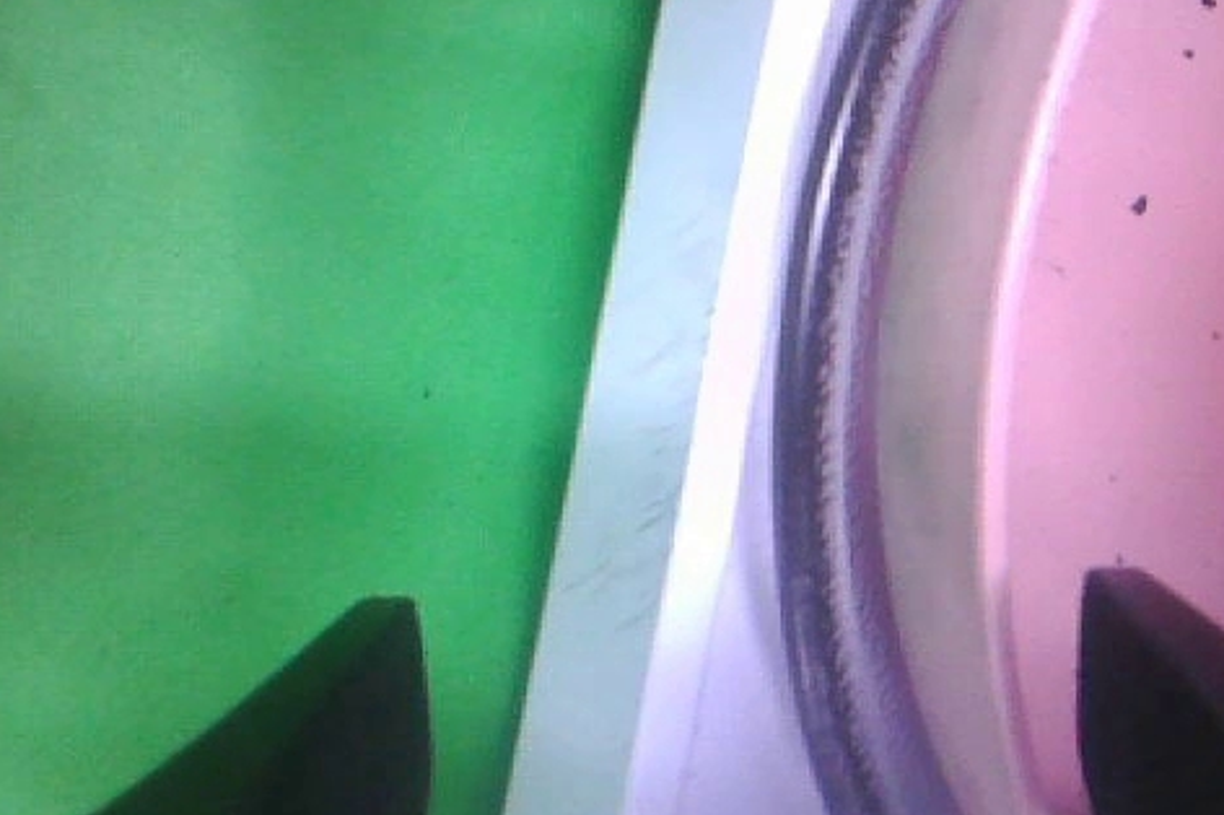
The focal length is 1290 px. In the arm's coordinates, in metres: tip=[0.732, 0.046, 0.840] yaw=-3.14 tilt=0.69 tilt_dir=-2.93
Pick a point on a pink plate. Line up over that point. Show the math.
Pink plate: at (1129, 279)
Spot straight below the gripper: (394, 467)
Error right in the image ≈ 0.087 m
Error up in the image ≈ 0.025 m
Image right, in the arm's axes = (cos(yaw), sin(yaw)) = (cos(-3.14), sin(-3.14)) = (-1.000, -0.002)
Image up, in the arm's axes = (-sin(yaw), cos(yaw)) = (0.002, -1.000)
Move = error right * image right + error up * image up = 0.087 * (-1.000, -0.002) + 0.025 * (0.002, -1.000) = (-0.087, -0.025) m
New position = tip + move = (0.732, 0.046) + (-0.087, -0.025) = (0.645, 0.021) m
Length of the move = sqrt((-0.087)^2 + (-0.025)^2) = 0.091 m
Lined up before the move (within 0.02 m)? 0.091 >= 0.02, so no
